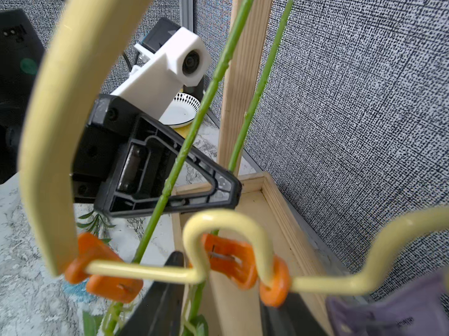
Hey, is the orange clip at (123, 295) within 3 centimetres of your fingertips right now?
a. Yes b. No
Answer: b.
